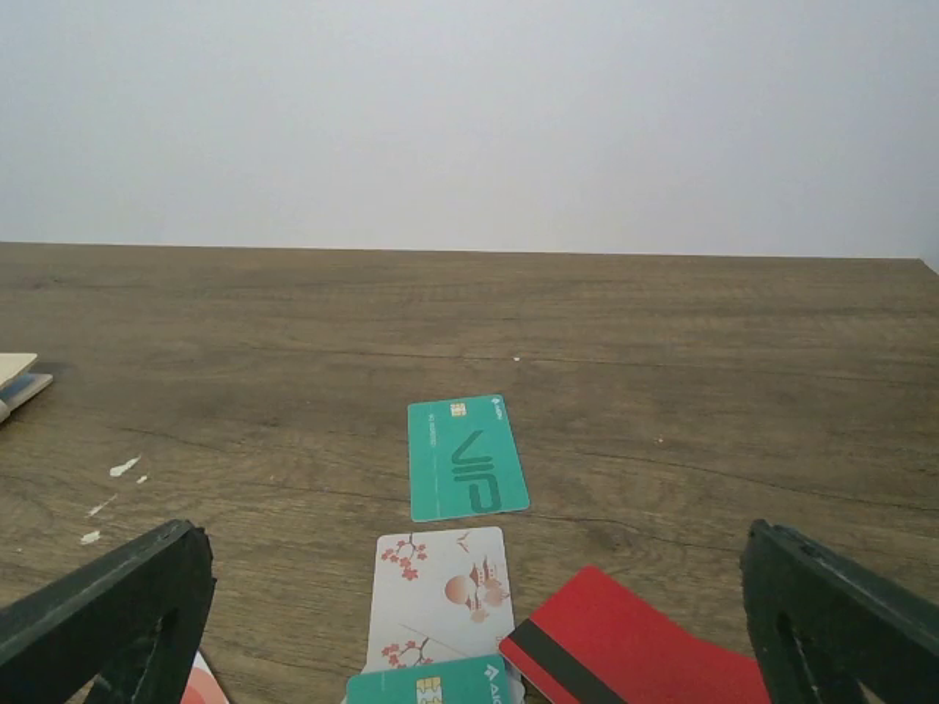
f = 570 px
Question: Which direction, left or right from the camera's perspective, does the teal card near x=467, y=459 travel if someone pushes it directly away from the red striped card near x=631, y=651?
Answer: left

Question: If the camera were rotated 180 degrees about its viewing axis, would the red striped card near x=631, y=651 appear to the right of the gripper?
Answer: no

